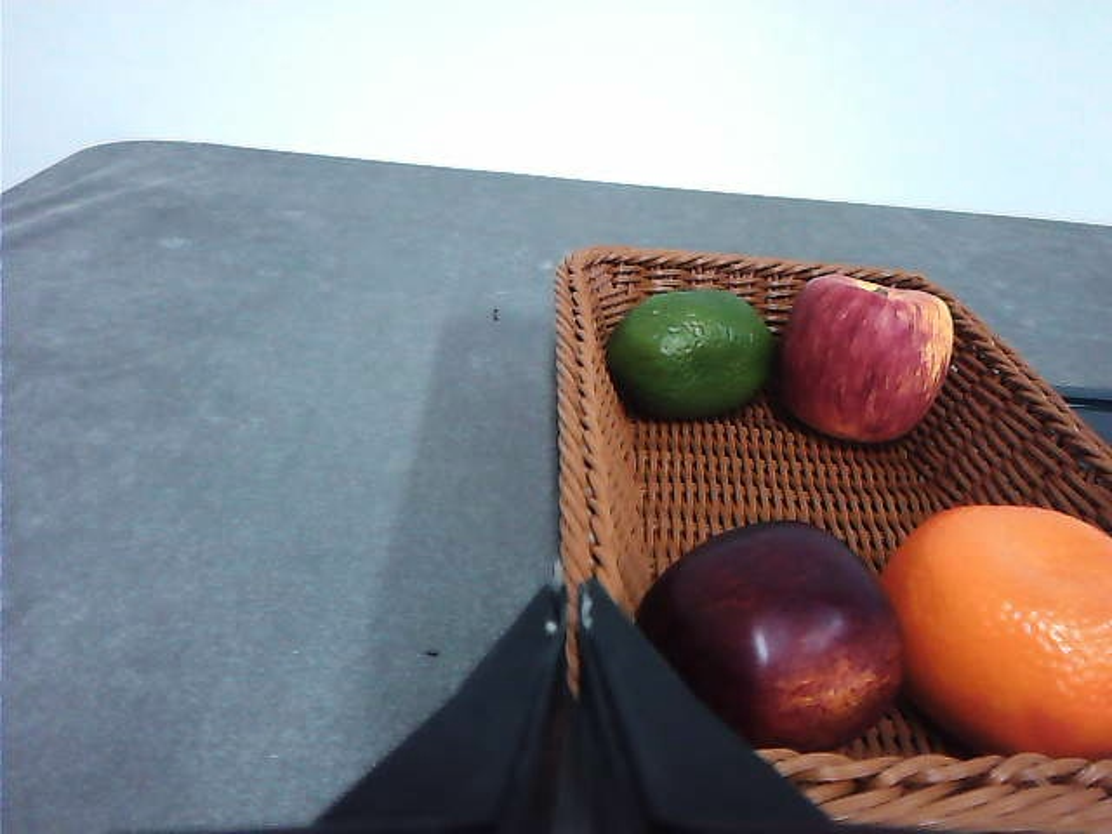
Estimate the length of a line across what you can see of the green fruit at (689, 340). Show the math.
Real span ≈ 5.7 cm
Opposite edges: (689, 291), (689, 417)
Apparent span = 417 - 291 = 126 px
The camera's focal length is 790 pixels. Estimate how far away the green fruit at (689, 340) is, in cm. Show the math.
Depth = focal length * real span / apparent span = 790 * 5.7 / 126 = 35.7 cm
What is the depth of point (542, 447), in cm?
35.8
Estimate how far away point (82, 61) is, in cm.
63.9
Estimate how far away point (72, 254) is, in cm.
47.5
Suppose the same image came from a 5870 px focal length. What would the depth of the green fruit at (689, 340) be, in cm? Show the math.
Depth = focal length * real span / apparent span = 5870 * 5.7 / 126 = 265.5 cm
